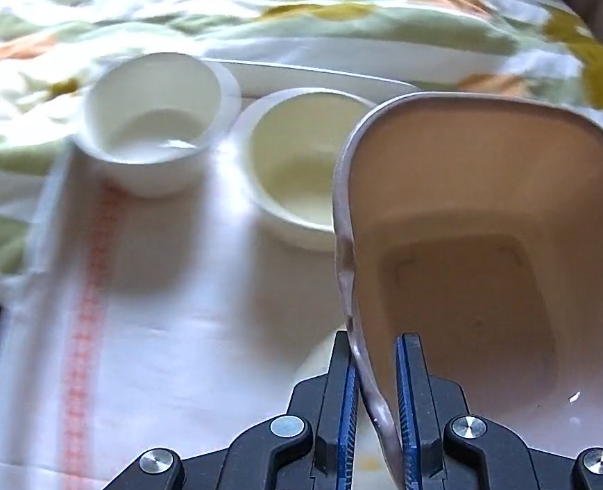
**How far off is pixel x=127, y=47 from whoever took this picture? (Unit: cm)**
The distance between the lens and pixel x=127, y=47 is 59.6cm.

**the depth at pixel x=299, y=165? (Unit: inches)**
The camera is separated from pixel x=299, y=165 by 11.8in.

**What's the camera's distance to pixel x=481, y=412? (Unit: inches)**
Pixel x=481, y=412 lies at roughly 6.1in from the camera.

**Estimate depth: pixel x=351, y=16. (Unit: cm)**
Looking through the camera, pixel x=351, y=16 is about 61.1cm away.

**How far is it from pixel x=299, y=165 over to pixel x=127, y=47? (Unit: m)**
The Euclidean distance from pixel x=299, y=165 to pixel x=127, y=47 measures 0.486m.

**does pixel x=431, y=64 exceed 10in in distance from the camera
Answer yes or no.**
Yes

